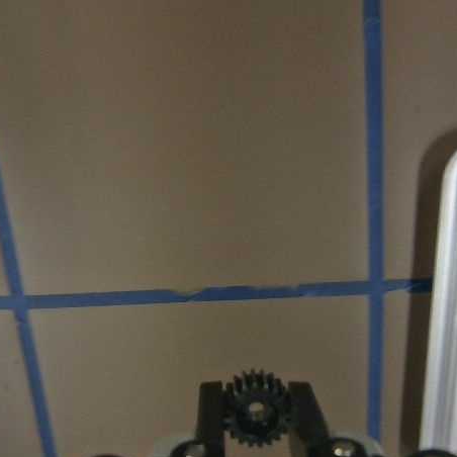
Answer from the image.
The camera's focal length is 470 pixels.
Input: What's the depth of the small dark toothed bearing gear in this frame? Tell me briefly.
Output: It's about 5.6 in away.
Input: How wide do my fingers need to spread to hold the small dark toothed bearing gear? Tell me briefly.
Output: I'd say 0.7 in.
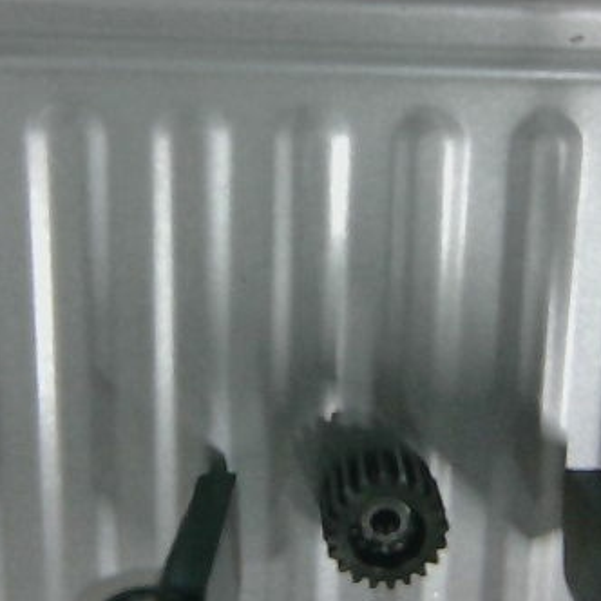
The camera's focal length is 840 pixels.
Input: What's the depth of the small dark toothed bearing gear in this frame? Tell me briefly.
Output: It's about 5.8 in away.
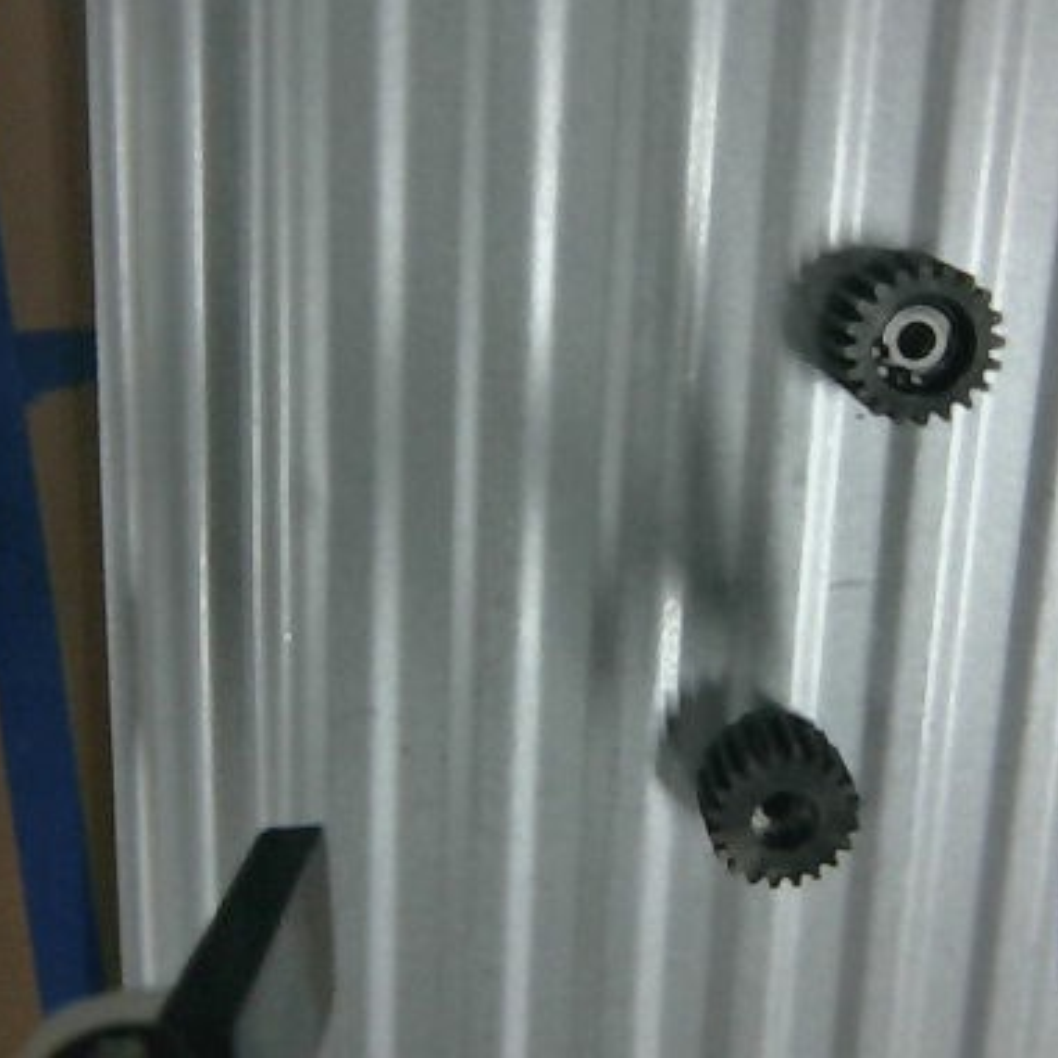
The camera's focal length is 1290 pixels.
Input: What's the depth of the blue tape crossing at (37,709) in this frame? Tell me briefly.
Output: It's about 7.4 in away.
